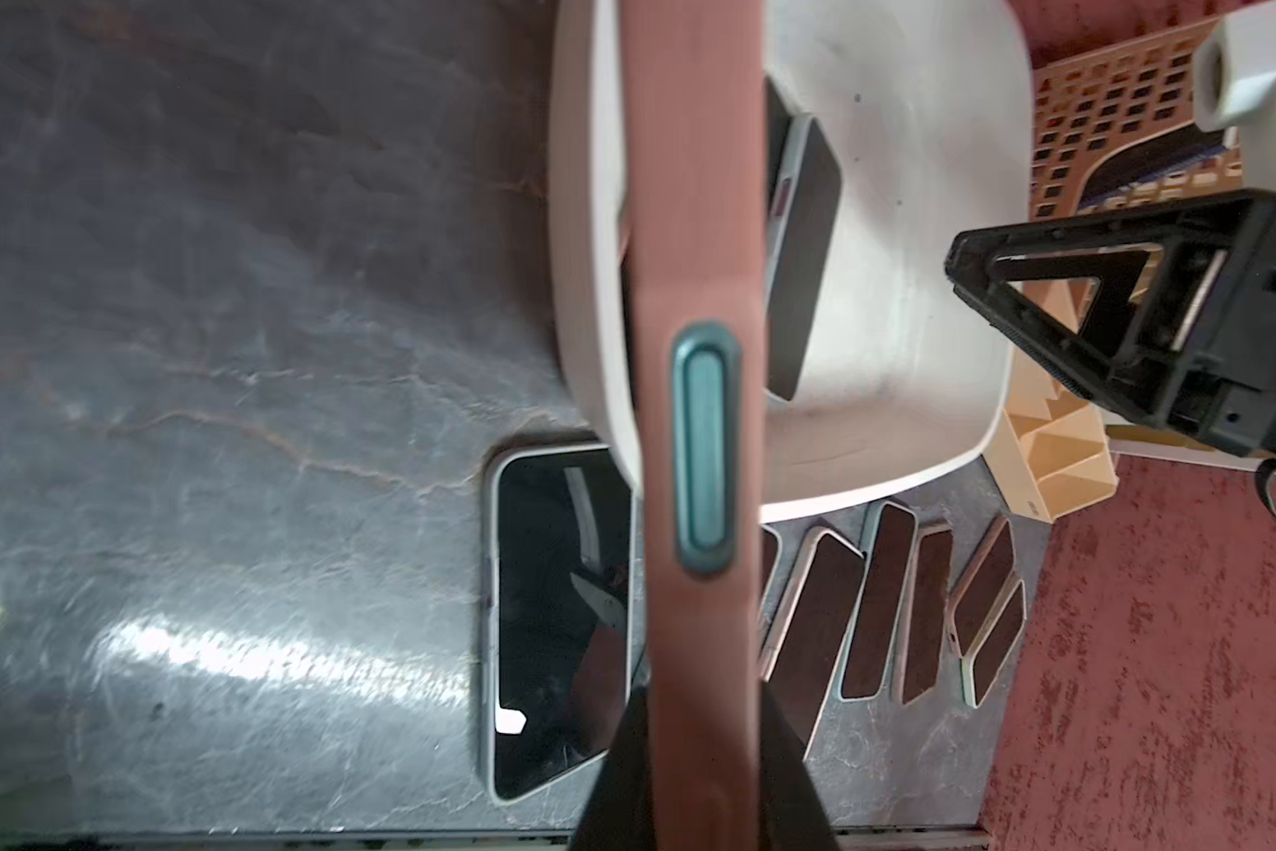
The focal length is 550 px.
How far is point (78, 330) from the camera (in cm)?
15.4
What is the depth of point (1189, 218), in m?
0.172
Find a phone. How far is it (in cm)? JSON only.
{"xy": [557, 541], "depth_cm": 25.8}
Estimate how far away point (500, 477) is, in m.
0.234
